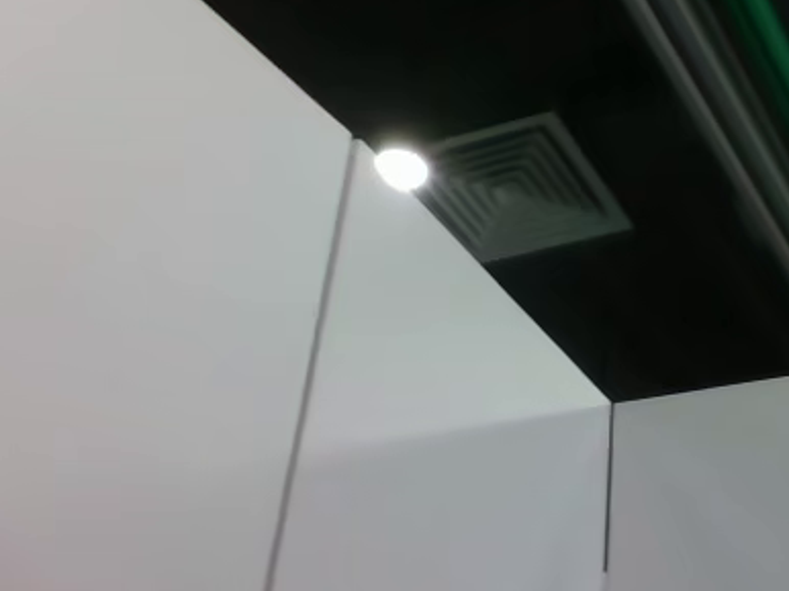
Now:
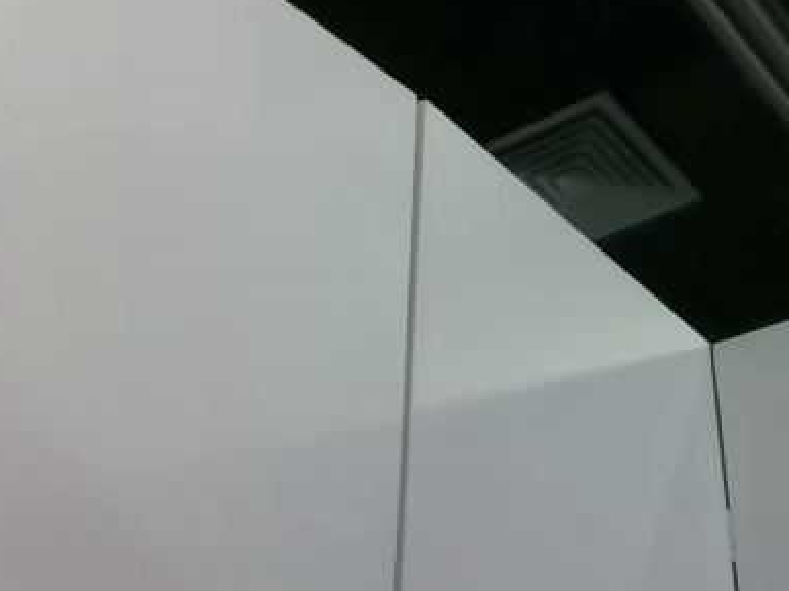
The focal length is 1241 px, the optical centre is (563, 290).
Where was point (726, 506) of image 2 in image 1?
[604, 568]
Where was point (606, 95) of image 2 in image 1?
[553, 115]
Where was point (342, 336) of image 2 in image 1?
[239, 378]
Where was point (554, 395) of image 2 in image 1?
[448, 449]
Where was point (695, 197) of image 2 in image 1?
[628, 227]
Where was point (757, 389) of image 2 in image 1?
[650, 457]
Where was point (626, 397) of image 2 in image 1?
[520, 454]
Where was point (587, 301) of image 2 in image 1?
[495, 355]
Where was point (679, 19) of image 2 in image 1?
[636, 53]
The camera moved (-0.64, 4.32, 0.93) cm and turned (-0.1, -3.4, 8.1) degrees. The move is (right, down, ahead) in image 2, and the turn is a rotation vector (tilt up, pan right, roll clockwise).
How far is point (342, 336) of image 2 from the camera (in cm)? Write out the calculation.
In image 1: (239, 378)
Lens distortion: small
Corrected for the turn = (239, 378) rotated by (0.1, 3.4, -8.1) degrees = (332, 414)
Parallax in y = 414 - 336 = 78 px
Pixels from centre = 414 - 290 = 124 px
Depth = (focal length · move down - pixels from centre · move ahead) / parallax = (1241 · 4.32 - 124 · 0.93) / 78 = (5361.12 - 115.32) / 78 = 5245.8 / 78 = 67.3 cm
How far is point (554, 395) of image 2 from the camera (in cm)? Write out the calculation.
In image 1: (448, 449)
Lens distortion: small
Corrected for the turn = (448, 449) rotated by (0.1, 3.4, -8.1) degrees = (545, 456)
Parallax in y = 456 - 395 = 61 px
Pixels from centre = 456 - 290 = 166 px
Depth = (focal length · move down - pixels from centre · move ahead) / parallax = (1241 · 4.32 - 166 · 0.93) / 61 = (5361.12 - 154.38) / 61 = 5206.74 / 61 = 85.4 cm
